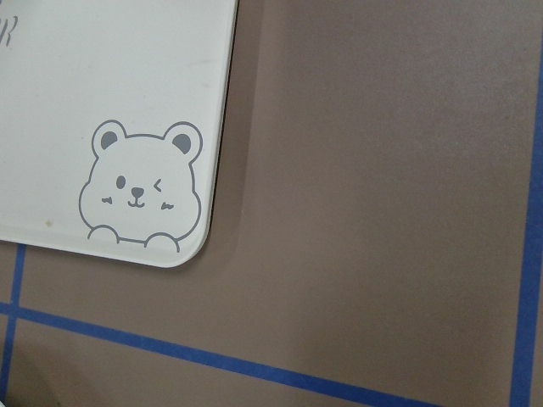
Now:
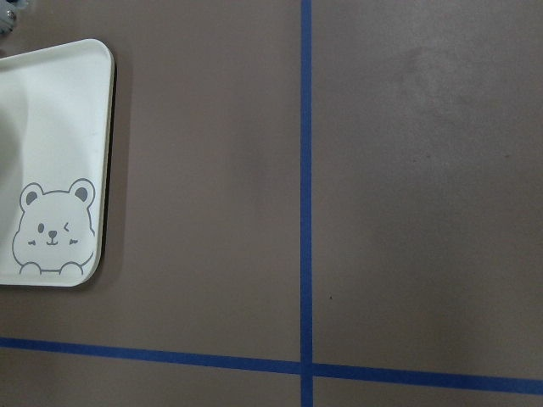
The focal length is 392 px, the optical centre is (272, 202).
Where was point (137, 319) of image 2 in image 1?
[254, 322]
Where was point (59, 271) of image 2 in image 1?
[145, 243]
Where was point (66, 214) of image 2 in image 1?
[158, 169]
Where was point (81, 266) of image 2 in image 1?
[177, 241]
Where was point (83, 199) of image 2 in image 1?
[184, 151]
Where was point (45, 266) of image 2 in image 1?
[125, 234]
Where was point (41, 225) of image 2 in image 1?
[121, 178]
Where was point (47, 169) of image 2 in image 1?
[134, 104]
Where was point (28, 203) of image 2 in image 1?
[104, 147]
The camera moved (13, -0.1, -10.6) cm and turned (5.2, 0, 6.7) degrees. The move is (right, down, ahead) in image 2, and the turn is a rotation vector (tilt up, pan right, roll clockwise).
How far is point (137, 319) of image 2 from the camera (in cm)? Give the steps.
Match in image 1: (254, 322)
Lens distortion: small
Without the rotation = (254, 322) rotated by (-5.2, 0, -6.7) degrees = (270, 363)
Disparity in x = 270 − 137 = 133 px
Pixels from centre = 270 − 272 = -2 px
Depth = (focal length × move right − pixels from centre × move ahead) / disparity = (392 × 13 − (-2) × (-10.6)) / 133 = (5096 − 21.2) / 133 = 5074.8 / 133 = 38.2 cm
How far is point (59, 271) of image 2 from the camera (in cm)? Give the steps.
Match in image 1: (145, 243)
Lens distortion: small
Without the rotation = (145, 243) rotated by (-5.2, 0, -6.7) degrees = (151, 294)
Disparity in x = 151 − 59 = 92 px
Pixels from centre = 151 − 272 = -121 px
Depth = (focal length × move right − pixels from centre × move ahead) / disparity = (392 × 13 − (-121) × (-10.6)) / 92 = (5096 − 1282.6) / 92 = 3813.4 / 92 = 41.5 cm
